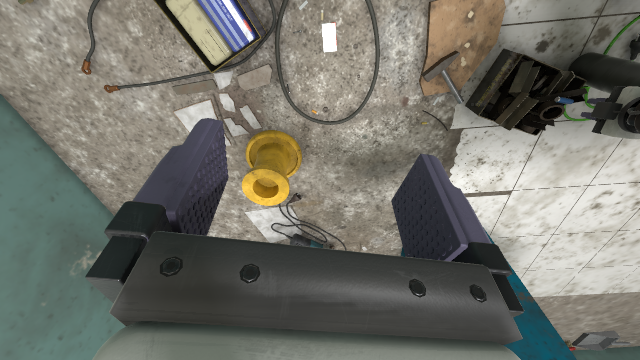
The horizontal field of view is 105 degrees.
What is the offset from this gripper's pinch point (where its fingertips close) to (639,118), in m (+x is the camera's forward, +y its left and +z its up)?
(0.311, -0.568, 0.102)

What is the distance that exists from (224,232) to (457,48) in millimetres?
1144

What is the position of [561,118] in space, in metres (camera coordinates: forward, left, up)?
(0.843, -0.818, 0.208)

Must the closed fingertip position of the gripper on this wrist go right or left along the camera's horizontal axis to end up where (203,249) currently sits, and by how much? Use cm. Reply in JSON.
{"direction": "left", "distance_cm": 2.9}

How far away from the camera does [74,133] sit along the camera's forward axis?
2.826 feet

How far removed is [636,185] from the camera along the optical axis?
102.3 cm

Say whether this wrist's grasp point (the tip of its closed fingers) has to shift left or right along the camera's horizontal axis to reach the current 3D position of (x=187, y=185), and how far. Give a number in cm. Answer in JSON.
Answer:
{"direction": "left", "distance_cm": 4.4}

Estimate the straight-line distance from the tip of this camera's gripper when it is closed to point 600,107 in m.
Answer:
0.702

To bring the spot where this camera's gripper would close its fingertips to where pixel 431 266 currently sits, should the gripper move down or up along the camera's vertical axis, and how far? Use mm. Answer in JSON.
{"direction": "down", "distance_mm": 32}

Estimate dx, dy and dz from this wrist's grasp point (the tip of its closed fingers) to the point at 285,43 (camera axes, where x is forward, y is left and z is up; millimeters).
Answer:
(570, 97, 377)

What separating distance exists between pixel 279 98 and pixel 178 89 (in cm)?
30.8

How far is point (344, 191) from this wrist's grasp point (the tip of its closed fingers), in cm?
90.6

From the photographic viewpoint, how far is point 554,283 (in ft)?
4.816

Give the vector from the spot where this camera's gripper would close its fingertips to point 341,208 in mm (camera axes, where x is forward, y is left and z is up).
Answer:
(956, -94, -132)

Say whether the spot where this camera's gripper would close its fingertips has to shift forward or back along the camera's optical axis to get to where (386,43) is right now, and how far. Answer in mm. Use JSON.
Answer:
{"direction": "forward", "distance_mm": 572}

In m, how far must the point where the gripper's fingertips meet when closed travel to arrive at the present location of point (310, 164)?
0.819

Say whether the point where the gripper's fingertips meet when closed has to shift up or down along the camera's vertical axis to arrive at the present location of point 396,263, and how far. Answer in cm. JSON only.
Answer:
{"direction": "down", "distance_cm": 3.1}

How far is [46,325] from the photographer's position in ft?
2.671

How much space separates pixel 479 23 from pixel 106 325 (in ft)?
5.475

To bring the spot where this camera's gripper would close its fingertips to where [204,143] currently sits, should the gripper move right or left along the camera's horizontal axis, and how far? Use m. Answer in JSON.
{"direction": "left", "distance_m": 0.045}
